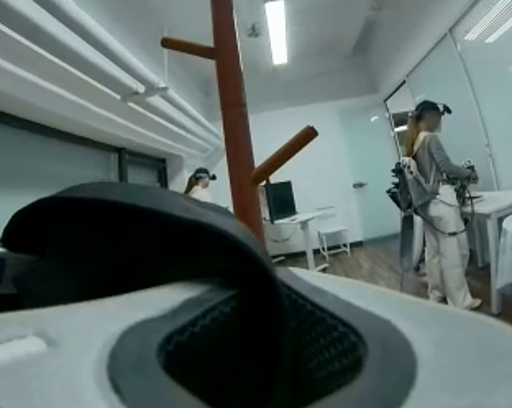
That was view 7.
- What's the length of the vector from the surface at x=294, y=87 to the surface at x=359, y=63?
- Going straight from the surface at x=294, y=87 to the surface at x=359, y=63 covers 1.40 m.
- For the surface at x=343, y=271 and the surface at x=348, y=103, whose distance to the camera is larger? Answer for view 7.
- Between the surface at x=343, y=271 and the surface at x=348, y=103, the greater distance from the camera belongs to the surface at x=348, y=103.
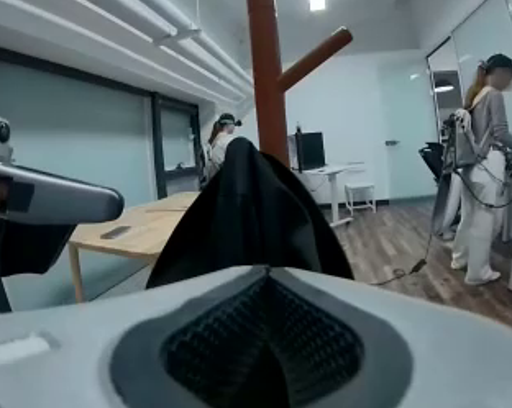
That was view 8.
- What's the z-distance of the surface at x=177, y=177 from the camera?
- The estimated depth of the surface at x=177, y=177 from the camera is 3.01 m.
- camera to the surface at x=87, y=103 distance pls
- The distance from the camera to the surface at x=87, y=103 is 1.67 m.
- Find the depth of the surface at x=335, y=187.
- Seen from the camera, the surface at x=335, y=187 lies at a depth of 3.21 m.
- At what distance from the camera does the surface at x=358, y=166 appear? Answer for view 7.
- The picture puts the surface at x=358, y=166 at a depth of 4.03 m.
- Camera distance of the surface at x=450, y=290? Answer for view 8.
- The picture puts the surface at x=450, y=290 at a depth of 1.56 m.
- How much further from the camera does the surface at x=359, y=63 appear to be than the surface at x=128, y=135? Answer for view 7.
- The surface at x=359, y=63 is farther from the camera than the surface at x=128, y=135 by 1.80 m.
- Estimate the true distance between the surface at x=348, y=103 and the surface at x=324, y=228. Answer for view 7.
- The actual distance between the surface at x=348, y=103 and the surface at x=324, y=228 is close to 2.27 m.
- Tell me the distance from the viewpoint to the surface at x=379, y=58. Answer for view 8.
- The distance between the camera and the surface at x=379, y=58 comes out to 3.39 m.
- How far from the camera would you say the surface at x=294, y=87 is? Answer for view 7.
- The estimated depth of the surface at x=294, y=87 from the camera is 4.16 m.
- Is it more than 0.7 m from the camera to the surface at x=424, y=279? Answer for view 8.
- Yes.
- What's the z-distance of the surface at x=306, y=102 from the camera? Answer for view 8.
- The surface at x=306, y=102 lies at roughly 3.89 m from the camera.
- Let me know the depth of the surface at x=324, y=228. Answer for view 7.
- The surface at x=324, y=228 appears at a camera distance of 4.16 m.
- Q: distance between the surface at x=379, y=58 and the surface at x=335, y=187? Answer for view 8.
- The surface at x=379, y=58 and the surface at x=335, y=187 are 2.44 m apart.
